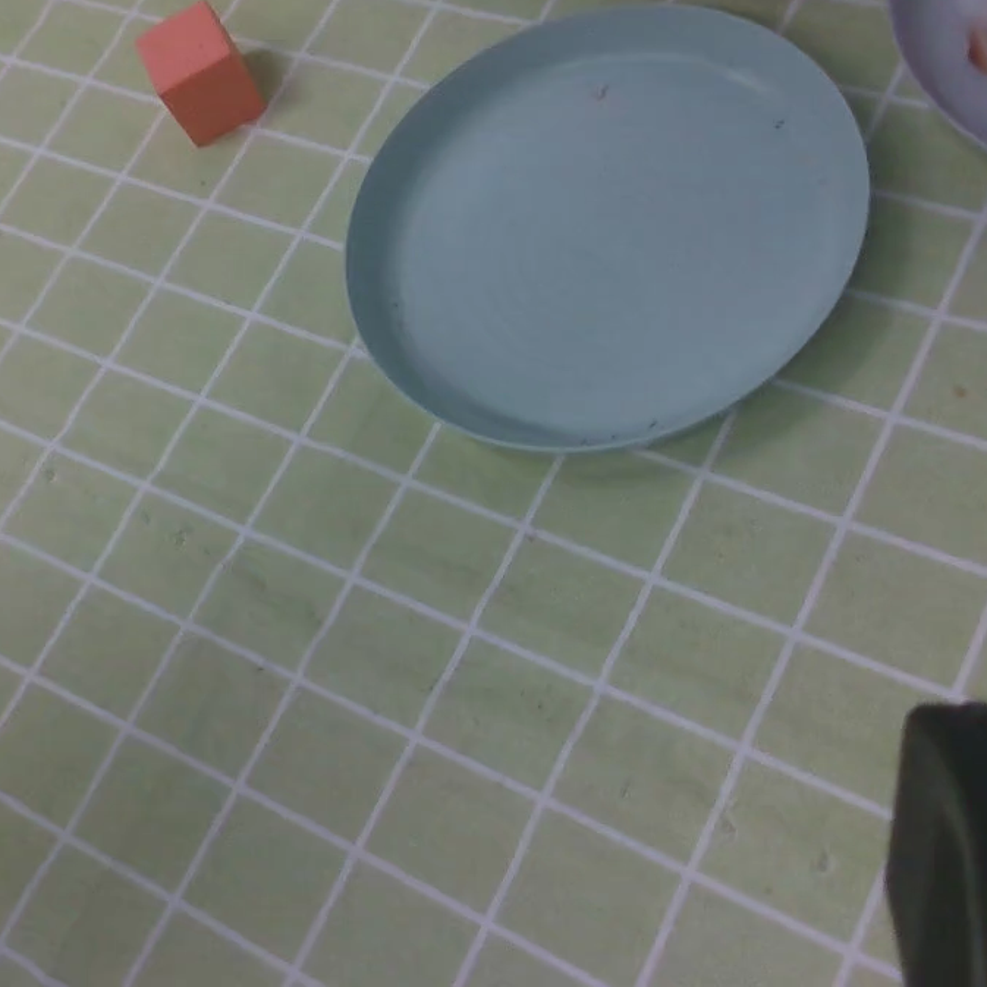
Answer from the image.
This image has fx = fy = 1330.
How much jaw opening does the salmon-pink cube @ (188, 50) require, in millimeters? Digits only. 37
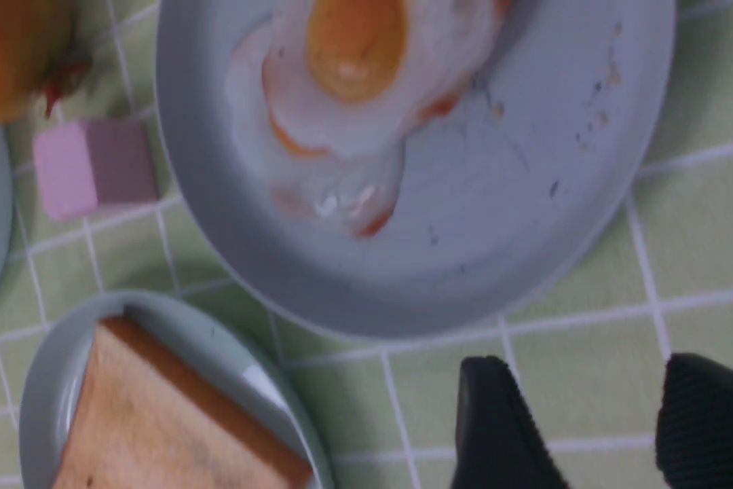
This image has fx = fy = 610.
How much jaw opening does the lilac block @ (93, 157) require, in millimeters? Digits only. 50
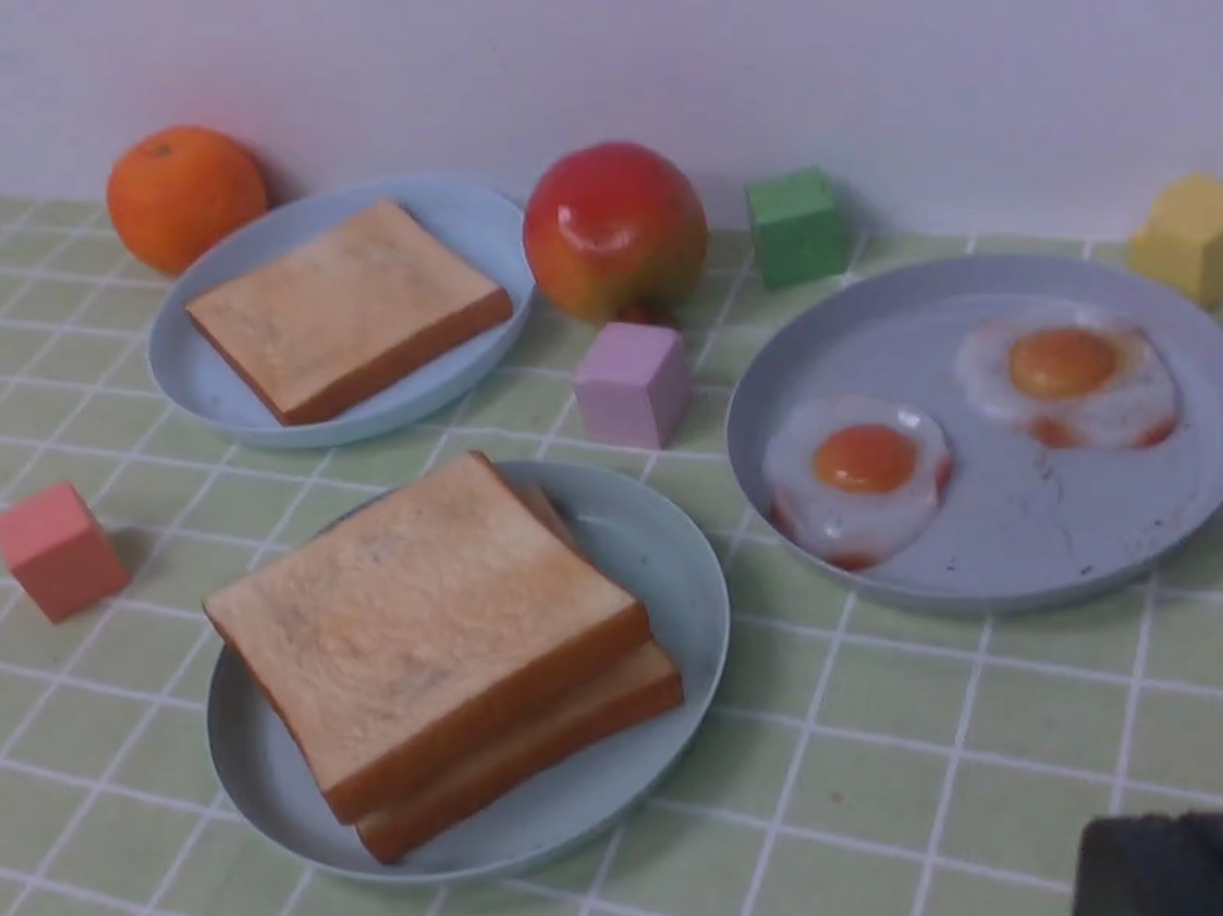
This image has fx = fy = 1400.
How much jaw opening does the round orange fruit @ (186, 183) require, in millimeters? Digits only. 76
